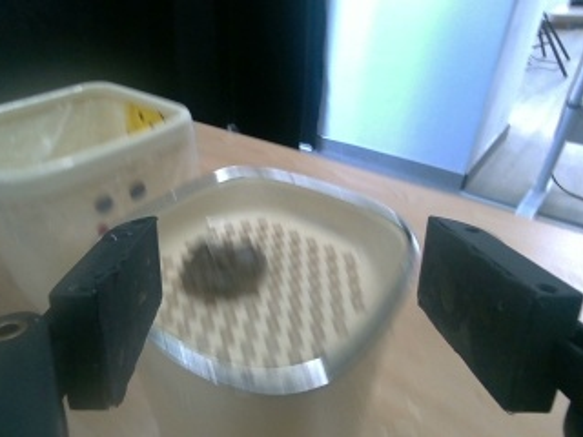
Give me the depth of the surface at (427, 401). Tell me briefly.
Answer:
I'd say 26.6 cm.
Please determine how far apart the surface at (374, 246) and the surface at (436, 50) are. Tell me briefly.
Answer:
170.3 cm or so.
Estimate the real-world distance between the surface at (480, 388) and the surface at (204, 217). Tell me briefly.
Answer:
About 21.5 cm, straight-line.
